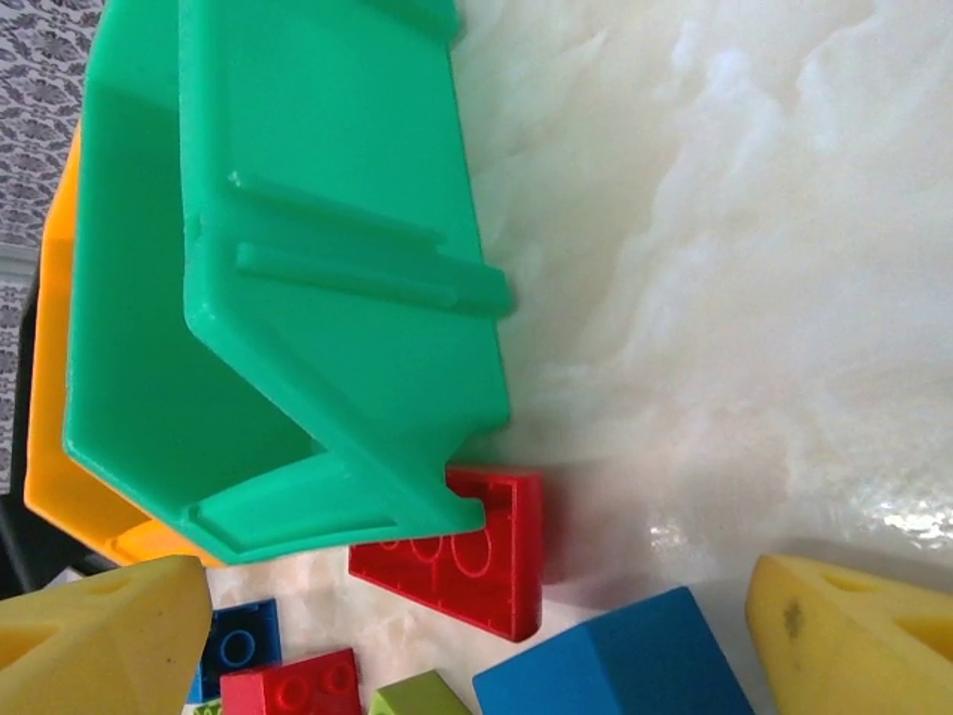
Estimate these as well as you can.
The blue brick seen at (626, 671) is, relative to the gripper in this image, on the right.
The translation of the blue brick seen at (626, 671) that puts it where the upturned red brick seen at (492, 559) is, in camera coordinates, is 2.0 cm left, 0.7 cm up and 3.2 cm forward.
